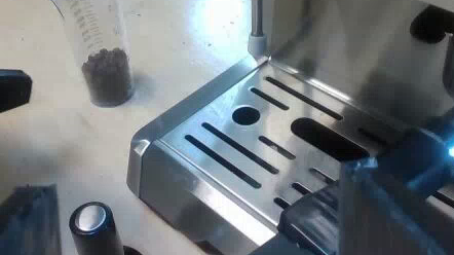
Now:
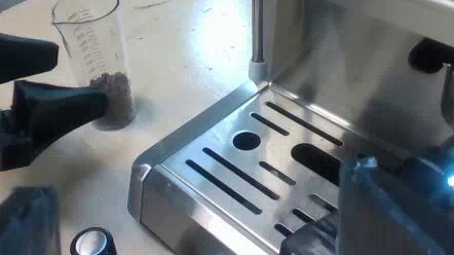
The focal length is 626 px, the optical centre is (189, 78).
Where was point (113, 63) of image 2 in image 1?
[111, 39]
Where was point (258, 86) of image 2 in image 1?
[257, 61]
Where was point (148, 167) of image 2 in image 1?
[147, 142]
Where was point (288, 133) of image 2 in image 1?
[287, 107]
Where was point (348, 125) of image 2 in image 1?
[349, 100]
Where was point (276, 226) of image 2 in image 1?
[276, 200]
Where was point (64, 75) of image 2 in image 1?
[61, 51]
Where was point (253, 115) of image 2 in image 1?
[252, 90]
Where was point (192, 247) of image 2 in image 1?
[191, 221]
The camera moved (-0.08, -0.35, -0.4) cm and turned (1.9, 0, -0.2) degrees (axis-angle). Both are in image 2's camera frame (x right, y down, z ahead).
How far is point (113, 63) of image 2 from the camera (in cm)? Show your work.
In image 1: (111, 39)
Lens distortion: small
With the camera's turn undone = (111, 39) rotated by (-1.9, 0, 0.2) degrees = (111, 60)
Shift in y = 60 − 63 = -3 px, too small to triangulate
Depth ≈ 49.7 cm
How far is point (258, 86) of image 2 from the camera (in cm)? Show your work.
In image 1: (257, 61)
Lens distortion: small
With the camera's turn undone = (257, 61) rotated by (-1.9, 0, 0.2) degrees = (257, 82)
Shift in y = 82 − 86 = -4 px, too small to triangulate
Depth ≈ 47.3 cm
